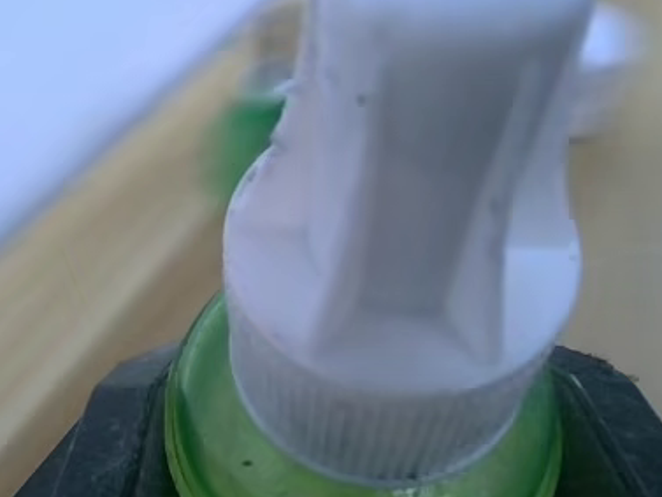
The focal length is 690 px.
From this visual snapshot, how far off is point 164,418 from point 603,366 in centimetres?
4.9

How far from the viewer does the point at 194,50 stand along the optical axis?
13.25 inches

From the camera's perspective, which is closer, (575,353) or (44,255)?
(575,353)

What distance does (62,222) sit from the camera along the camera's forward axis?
10.74 inches

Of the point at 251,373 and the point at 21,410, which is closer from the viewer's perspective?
the point at 251,373

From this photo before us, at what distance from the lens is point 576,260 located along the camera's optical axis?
0.192ft

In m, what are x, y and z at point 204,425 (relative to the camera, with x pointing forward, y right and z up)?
(0.066, -0.012, -0.017)

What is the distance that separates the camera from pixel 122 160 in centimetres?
29.9

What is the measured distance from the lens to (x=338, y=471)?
60 millimetres

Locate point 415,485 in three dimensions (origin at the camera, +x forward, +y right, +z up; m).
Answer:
(0.061, 0.008, -0.021)

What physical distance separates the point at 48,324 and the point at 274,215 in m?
0.210

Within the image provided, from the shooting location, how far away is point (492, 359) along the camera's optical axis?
2.20 inches

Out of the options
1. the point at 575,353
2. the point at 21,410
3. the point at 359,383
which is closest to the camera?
the point at 359,383

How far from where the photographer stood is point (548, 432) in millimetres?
71

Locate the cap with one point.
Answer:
(431, 162)

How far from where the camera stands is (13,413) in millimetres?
216

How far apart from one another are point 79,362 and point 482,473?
0.197m
